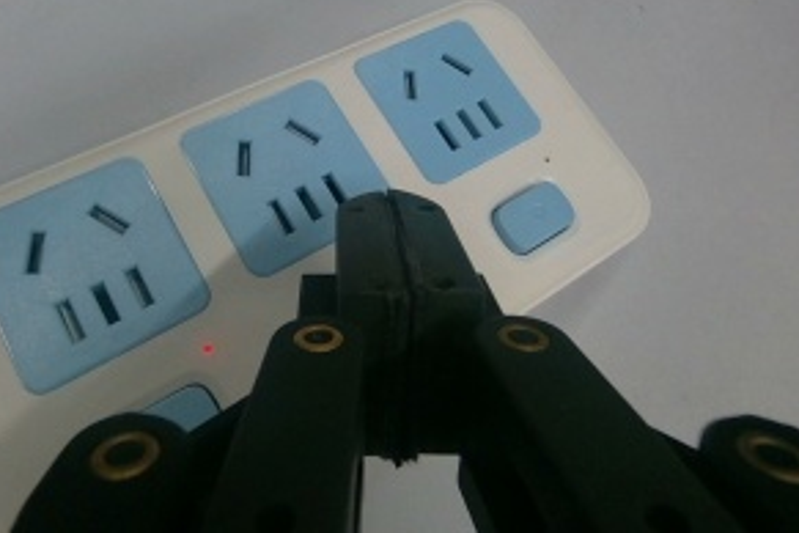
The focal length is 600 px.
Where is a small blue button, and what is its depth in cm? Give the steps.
Pixel: (534, 215)
Edges: (520, 195), (548, 239)
Apparent size = √((548 − 520)² + (239 − 195)²) = 52 px
Physical size ≈ 1.1 cm
Depth = focal length × physical size ÷ apparent size = 600 × 1.1 ÷ 52 = 12.7 cm
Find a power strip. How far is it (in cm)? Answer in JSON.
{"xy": [83, 292], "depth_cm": 10.5}
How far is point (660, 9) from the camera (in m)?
0.203
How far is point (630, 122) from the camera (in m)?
0.183
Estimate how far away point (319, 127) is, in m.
0.126
